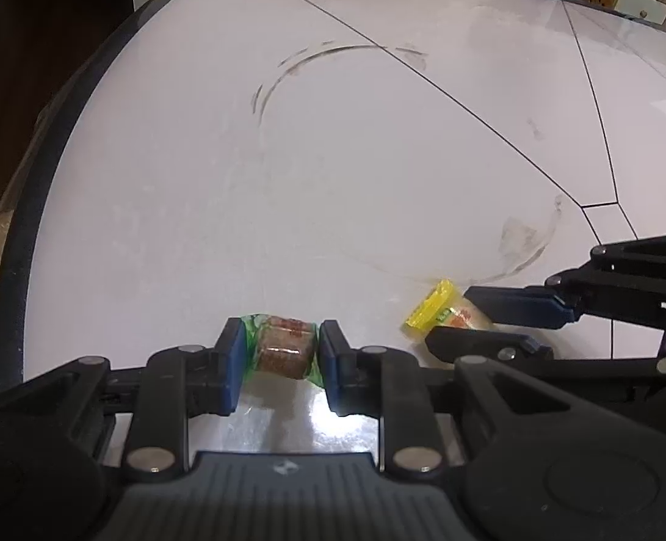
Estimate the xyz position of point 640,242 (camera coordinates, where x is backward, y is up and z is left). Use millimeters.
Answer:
(-188, 9, -153)

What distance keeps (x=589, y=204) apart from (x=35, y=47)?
1.825m

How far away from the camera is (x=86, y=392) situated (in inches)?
3.07

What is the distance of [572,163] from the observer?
301mm

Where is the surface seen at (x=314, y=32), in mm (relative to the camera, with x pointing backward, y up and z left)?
(-328, 190, 12)

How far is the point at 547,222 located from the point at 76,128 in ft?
1.001

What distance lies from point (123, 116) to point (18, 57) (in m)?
1.604

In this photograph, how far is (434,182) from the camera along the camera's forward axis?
26.6 cm

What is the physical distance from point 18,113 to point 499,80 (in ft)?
4.702

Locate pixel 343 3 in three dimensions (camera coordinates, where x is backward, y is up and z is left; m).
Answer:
(-0.360, 0.238, -0.015)

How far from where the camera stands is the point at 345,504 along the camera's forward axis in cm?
5.5

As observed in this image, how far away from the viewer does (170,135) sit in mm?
250

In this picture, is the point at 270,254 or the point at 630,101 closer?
the point at 270,254

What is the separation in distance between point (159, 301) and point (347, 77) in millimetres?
205

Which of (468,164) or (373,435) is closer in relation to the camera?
(373,435)

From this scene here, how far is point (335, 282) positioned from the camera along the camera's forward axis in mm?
222

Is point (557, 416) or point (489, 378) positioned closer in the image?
point (557, 416)

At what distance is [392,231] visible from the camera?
242 millimetres

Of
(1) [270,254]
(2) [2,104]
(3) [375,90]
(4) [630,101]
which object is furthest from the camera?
(2) [2,104]

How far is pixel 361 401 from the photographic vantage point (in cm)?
10.6

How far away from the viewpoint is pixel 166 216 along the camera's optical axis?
8.81 inches

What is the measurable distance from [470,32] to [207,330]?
0.357m

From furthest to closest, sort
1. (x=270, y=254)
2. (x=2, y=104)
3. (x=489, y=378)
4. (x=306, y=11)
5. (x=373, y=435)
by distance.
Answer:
(x=2, y=104), (x=306, y=11), (x=270, y=254), (x=373, y=435), (x=489, y=378)
